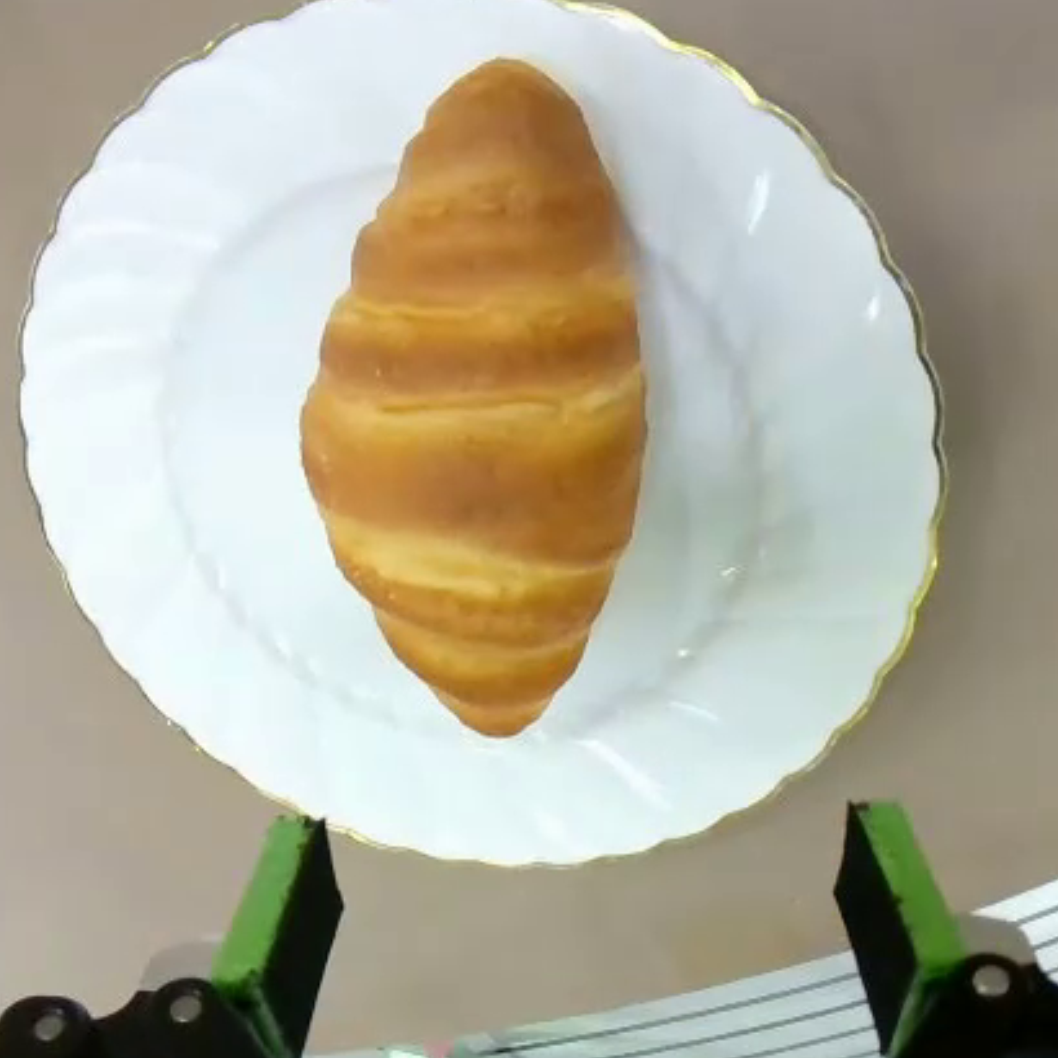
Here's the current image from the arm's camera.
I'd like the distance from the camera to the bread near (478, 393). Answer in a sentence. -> In this image, the depth of the bread near (478, 393) is roughly 15.7 centimeters.
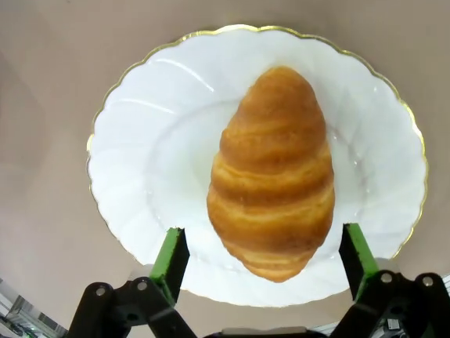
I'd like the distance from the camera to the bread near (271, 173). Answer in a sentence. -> In this image, the depth of the bread near (271, 173) is roughly 12.2 centimeters.
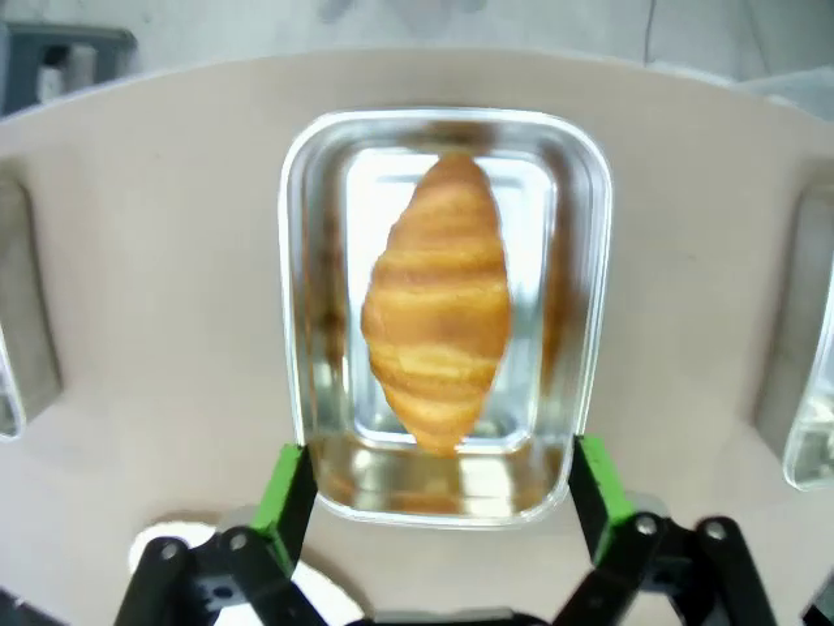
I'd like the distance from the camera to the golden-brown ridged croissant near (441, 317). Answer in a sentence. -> In this image, the depth of the golden-brown ridged croissant near (441, 317) is roughly 19.1 centimeters.
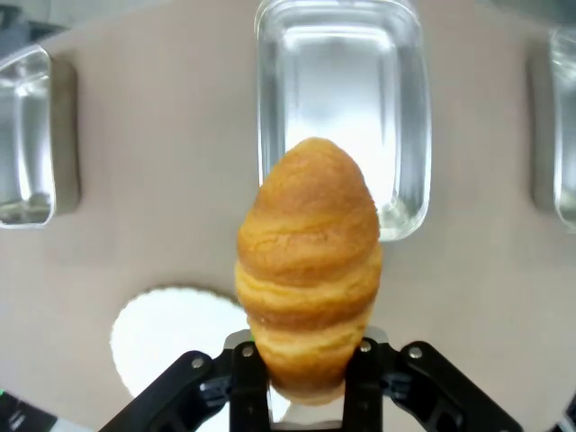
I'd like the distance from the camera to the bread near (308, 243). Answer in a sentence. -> In this image, the depth of the bread near (308, 243) is roughly 8.7 centimeters.
